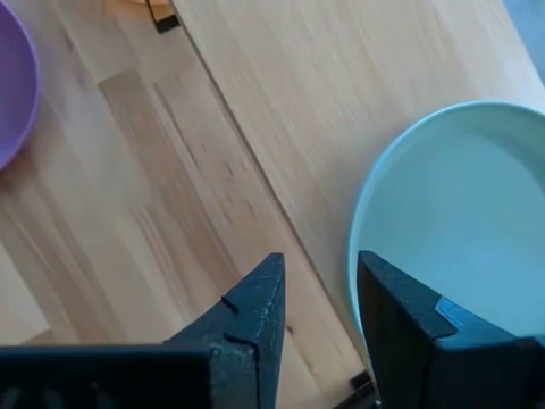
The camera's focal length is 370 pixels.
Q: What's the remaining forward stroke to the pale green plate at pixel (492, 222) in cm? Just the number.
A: 11.7
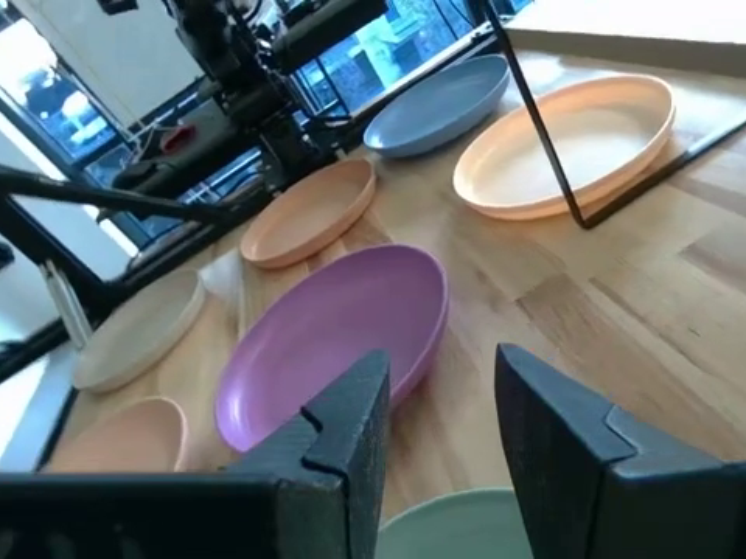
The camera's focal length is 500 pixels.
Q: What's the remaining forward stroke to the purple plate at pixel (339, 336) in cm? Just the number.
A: 26.5
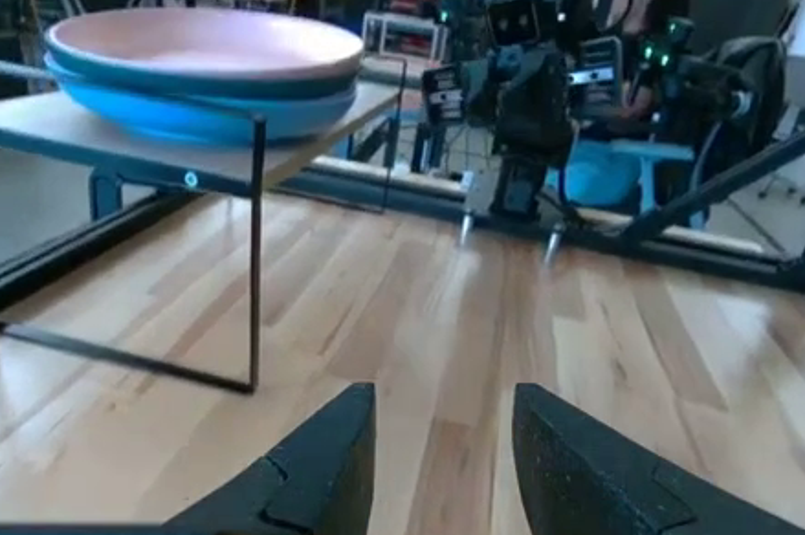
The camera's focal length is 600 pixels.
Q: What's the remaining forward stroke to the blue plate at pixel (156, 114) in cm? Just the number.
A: 23.8
